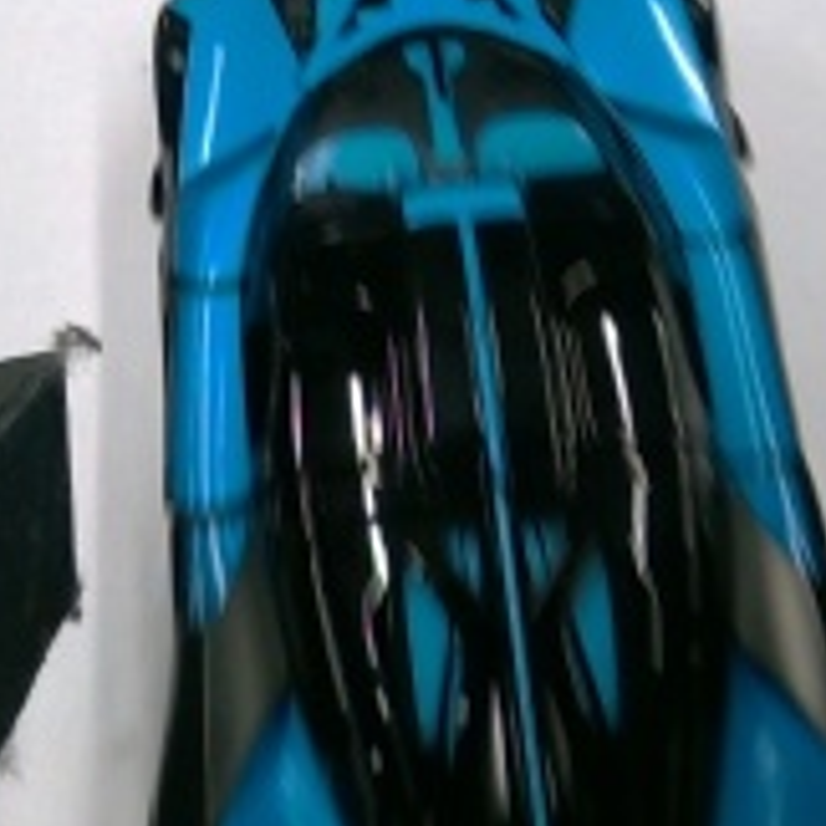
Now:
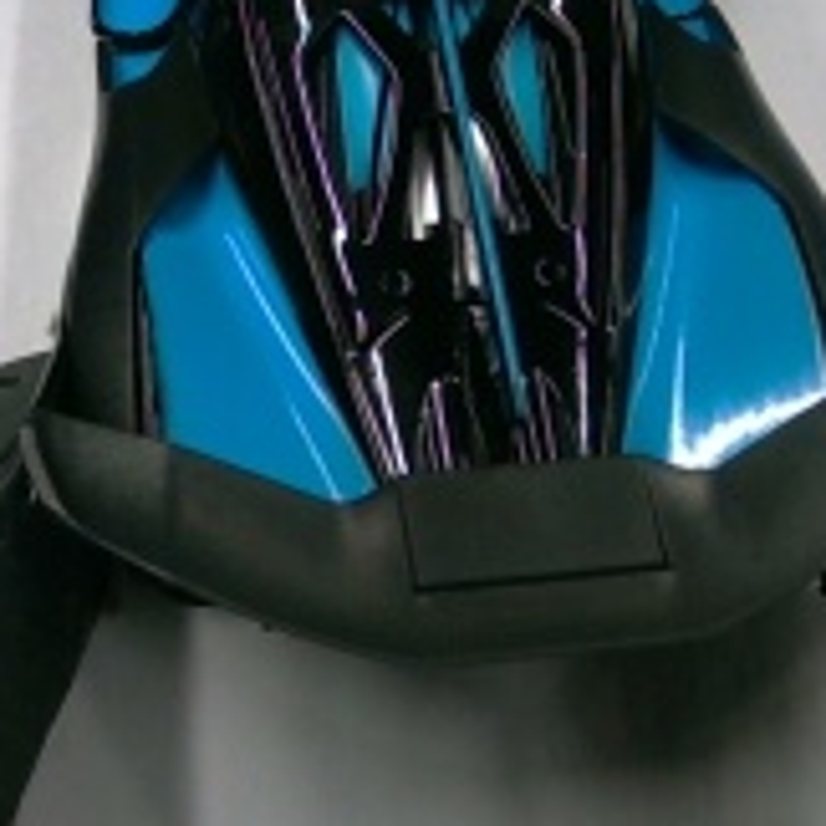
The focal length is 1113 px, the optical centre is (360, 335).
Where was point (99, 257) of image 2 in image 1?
moved
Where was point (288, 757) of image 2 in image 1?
out of view
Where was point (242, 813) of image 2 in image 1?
out of view
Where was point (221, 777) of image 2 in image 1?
out of view
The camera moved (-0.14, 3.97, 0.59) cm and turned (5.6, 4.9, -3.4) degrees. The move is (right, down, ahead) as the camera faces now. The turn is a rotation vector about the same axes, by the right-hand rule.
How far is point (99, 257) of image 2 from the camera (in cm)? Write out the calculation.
Same point in image 1: it moved, so can't triangulate
Depth by eye ~ 8.1 cm
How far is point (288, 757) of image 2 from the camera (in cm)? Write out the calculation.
Same point in image 1: out of view, so can't triangulate
Depth by eye ~ 9.7 cm
